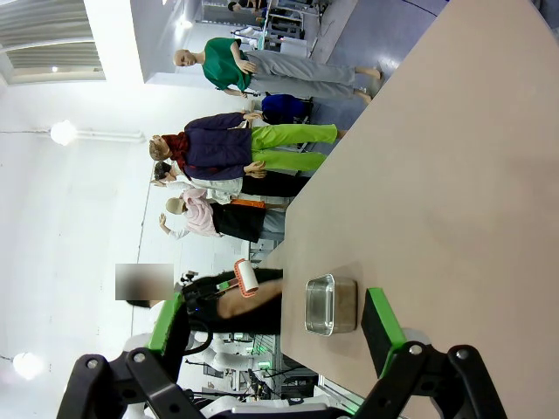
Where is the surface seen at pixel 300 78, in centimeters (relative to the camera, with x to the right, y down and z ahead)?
(15.5, -107.7, 233.4)

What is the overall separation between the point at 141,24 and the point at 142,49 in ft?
1.198

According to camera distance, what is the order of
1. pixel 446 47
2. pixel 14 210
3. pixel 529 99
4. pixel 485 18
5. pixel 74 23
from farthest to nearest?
1. pixel 14 210
2. pixel 74 23
3. pixel 446 47
4. pixel 485 18
5. pixel 529 99

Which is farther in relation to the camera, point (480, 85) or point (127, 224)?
point (127, 224)

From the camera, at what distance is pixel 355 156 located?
0.707m

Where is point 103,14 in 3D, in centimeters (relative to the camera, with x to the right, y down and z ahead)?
(-200.3, -227.7, 267.3)

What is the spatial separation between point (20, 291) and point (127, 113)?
331.9 cm

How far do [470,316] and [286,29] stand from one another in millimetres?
4796

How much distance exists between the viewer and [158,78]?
12.894 feet

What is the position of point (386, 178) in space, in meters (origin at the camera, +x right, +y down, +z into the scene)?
(0.195, -0.067, 0.558)

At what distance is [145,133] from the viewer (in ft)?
15.792

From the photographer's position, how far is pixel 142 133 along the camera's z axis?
189.60 inches

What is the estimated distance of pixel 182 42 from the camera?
4582 millimetres

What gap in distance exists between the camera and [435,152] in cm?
42.3

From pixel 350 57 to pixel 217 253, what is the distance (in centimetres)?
343.3

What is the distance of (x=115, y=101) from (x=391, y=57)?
390.9 centimetres

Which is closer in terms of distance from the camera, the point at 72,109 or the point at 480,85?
the point at 480,85

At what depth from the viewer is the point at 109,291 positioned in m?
4.181

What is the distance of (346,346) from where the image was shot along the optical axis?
0.623m

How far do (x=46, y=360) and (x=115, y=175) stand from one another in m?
3.202

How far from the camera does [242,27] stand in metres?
4.626

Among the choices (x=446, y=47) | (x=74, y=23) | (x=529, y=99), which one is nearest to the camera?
(x=529, y=99)

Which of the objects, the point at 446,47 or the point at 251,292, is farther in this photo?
the point at 251,292
